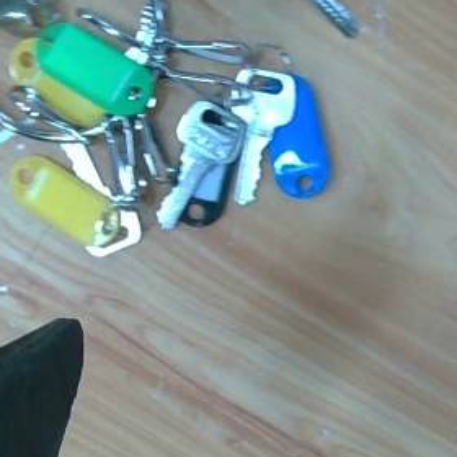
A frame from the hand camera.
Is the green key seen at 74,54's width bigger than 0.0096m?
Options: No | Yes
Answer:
Yes
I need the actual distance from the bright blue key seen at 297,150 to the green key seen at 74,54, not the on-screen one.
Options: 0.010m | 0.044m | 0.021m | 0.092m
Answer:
0.092m
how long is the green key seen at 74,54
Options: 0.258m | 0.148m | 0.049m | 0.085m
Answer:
0.049m
